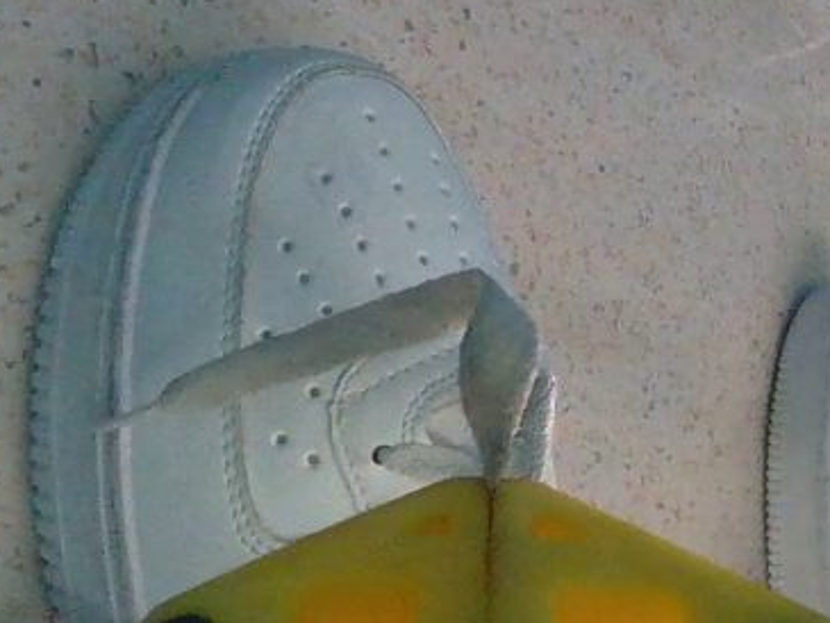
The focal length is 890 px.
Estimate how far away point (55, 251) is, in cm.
18.5
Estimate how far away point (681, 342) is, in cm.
34.7
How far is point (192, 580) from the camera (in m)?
0.157
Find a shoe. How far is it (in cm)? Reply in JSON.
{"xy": [274, 287], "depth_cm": 16.3}
